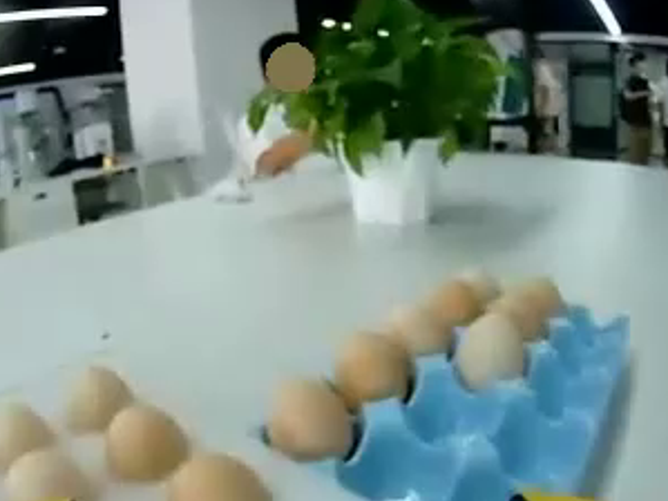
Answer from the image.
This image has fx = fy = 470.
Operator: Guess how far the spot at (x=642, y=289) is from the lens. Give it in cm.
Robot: 42.6 cm
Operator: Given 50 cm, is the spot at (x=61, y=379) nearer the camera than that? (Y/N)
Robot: Y
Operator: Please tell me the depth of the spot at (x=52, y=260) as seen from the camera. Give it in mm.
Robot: 670 mm
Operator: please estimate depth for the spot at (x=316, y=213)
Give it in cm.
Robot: 82.7 cm
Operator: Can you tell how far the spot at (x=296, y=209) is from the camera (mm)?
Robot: 872 mm
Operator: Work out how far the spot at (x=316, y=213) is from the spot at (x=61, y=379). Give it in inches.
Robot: 22.2 in
